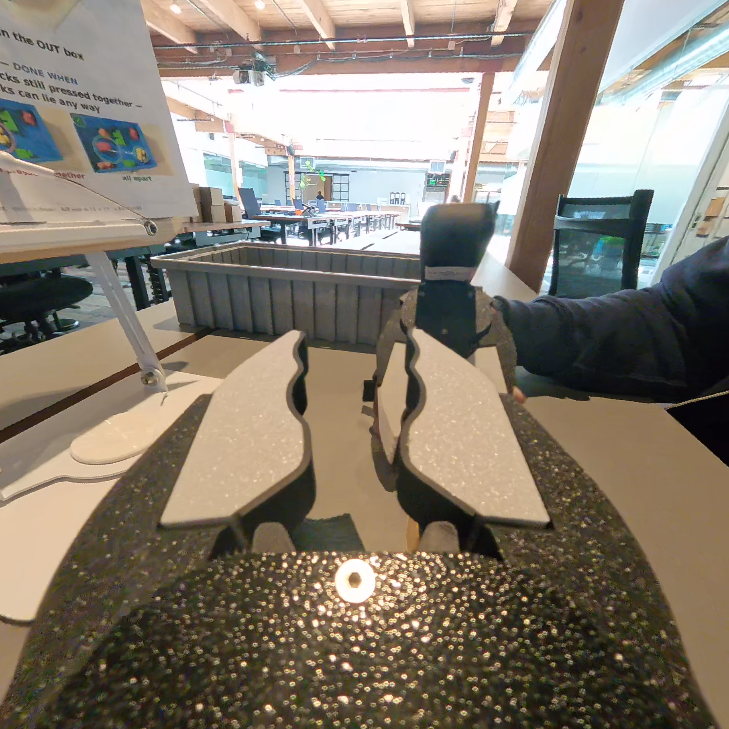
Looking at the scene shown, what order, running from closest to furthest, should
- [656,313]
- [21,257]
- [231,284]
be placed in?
[21,257] → [656,313] → [231,284]

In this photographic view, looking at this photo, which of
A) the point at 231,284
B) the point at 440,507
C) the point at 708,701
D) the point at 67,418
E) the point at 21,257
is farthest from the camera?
the point at 231,284

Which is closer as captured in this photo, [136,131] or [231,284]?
[136,131]

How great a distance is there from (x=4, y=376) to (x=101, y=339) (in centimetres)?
11.7

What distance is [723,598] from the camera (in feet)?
0.594

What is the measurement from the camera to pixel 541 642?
44 mm

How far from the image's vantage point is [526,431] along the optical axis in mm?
80

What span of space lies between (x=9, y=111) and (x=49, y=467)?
23.0 centimetres

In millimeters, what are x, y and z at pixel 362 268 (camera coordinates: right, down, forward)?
(-4, -197, 661)

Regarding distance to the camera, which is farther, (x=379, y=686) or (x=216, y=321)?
(x=216, y=321)

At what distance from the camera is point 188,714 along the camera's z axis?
3.7cm

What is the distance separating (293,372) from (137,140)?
0.961 ft

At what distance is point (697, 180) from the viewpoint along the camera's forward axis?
7.692 ft

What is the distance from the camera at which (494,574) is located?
0.050 m

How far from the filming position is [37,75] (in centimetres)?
20.5

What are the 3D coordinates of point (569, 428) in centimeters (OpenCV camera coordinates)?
(19.9, 6.2, 31.8)

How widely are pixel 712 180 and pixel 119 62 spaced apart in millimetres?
3514

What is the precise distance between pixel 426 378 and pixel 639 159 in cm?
447.9

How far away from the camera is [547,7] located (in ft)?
13.480

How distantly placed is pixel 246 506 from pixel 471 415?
5.7 cm

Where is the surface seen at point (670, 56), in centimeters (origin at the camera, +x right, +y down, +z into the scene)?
(295.9, -297.7, 316.1)

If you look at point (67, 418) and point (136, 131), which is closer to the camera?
point (136, 131)

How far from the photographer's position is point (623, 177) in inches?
129.90
